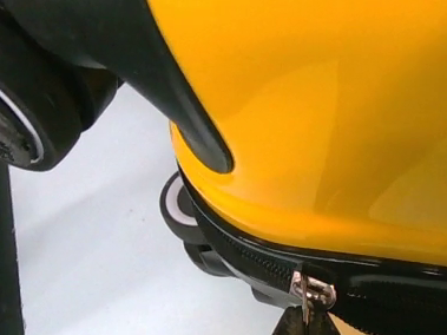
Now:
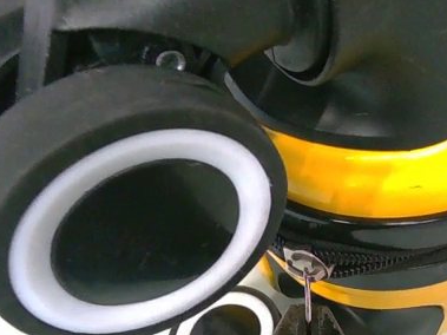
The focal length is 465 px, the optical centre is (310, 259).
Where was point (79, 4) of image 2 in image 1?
out of view
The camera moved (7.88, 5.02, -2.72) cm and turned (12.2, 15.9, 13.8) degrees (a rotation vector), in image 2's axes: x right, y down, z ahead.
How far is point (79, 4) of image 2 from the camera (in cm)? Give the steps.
Same point in image 1: out of view, so can't triangulate
Depth by eye ≈ 8.7 cm
